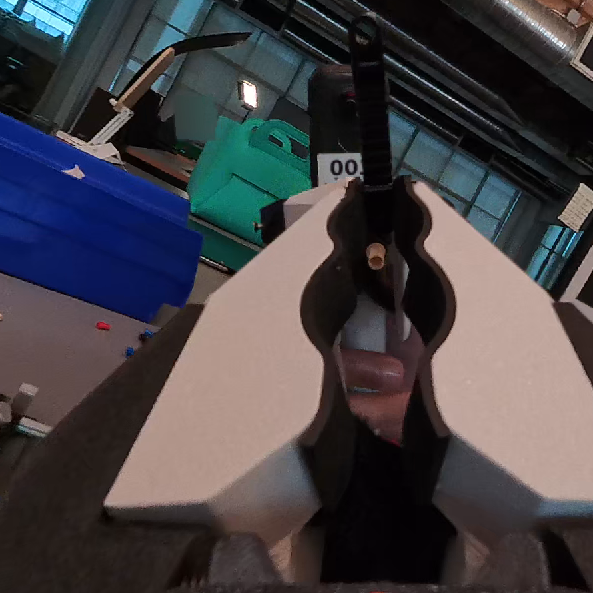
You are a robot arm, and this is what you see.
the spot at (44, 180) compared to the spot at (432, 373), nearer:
spot at (432, 373)
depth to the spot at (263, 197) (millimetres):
1422
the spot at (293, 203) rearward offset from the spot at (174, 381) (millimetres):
114
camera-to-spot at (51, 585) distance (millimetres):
64
